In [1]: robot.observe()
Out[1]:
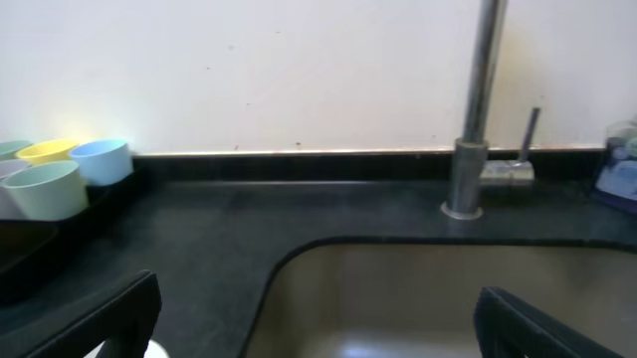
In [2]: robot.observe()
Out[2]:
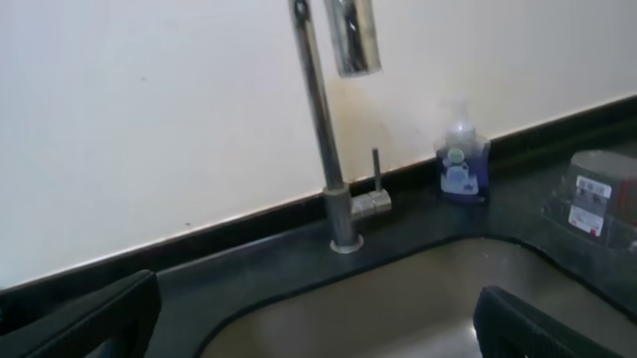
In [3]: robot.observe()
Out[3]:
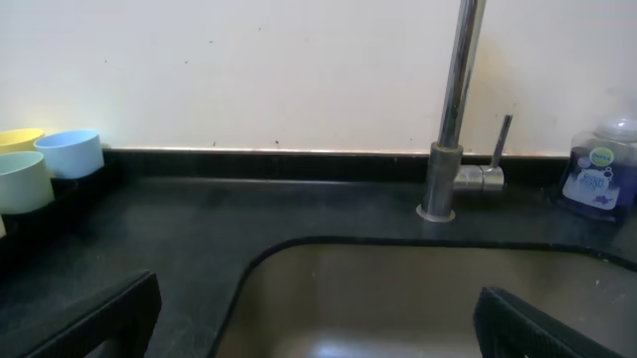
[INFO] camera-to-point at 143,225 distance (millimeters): 428
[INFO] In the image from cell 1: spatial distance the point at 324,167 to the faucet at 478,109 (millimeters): 232
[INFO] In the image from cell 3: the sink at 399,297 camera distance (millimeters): 421
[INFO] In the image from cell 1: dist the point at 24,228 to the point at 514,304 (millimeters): 501
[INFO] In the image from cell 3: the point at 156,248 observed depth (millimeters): 386
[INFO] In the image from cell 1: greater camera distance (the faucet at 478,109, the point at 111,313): faucet at 478,109
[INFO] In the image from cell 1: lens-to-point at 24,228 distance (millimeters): 385
